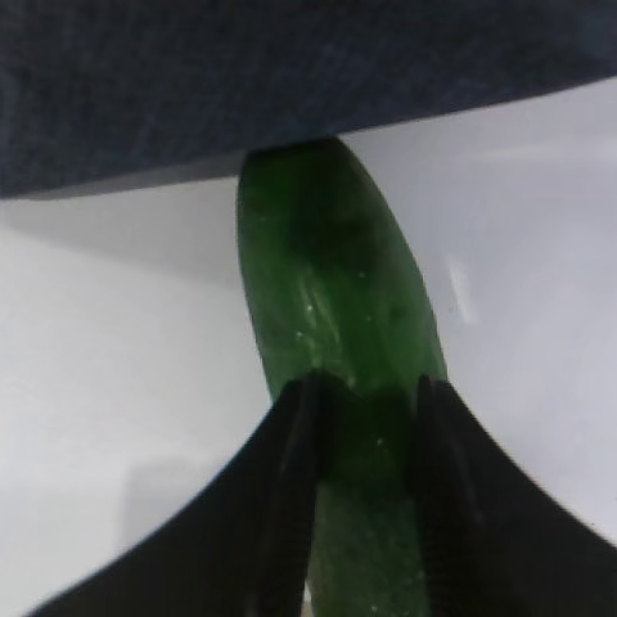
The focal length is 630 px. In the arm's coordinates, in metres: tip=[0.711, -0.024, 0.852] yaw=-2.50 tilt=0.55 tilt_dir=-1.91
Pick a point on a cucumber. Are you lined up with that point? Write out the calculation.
Cucumber: pixel (330, 284)
Going straight down, the gripper lands at: (364, 417)
Error right in the image ≈ -0.007 m
Error up in the image ≈ 0.027 m
Image right, in the arm's axes = (cos(yaw), sin(yaw)) = (cos(-2.50), sin(-2.50)) = (-0.801, -0.598)
Image up, in the arm's axes = (-sin(yaw), cos(yaw)) = (0.598, -0.801)
Move = error right × image right + error up × image up = -0.007 × (-0.801, -0.598) + 0.027 × (0.598, -0.801) = (0.022, -0.017) m
New position = tip + move = (0.711, -0.024) + (0.022, -0.017) = (0.733, -0.041) m
Distance to move = √(0.022² + (-0.017)²) = 0.028 m
Lined up (within 0.02 m)? 0.028 ≥ 0.02, so no
